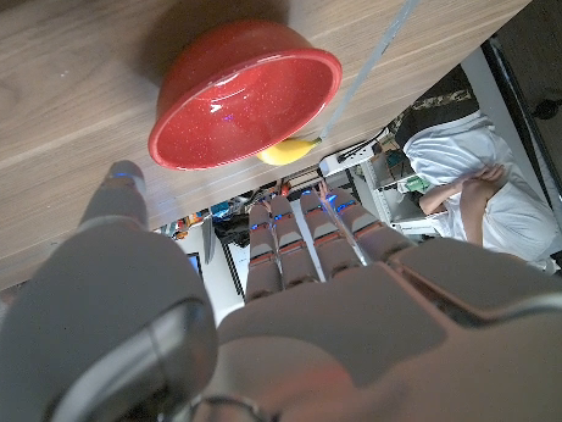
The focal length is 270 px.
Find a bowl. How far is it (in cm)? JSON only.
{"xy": [241, 93], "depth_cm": 27.4}
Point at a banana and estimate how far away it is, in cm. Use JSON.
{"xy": [291, 151], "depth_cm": 47.2}
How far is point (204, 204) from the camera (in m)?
0.80
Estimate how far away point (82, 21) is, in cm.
15.3
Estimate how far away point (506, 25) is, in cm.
143.8
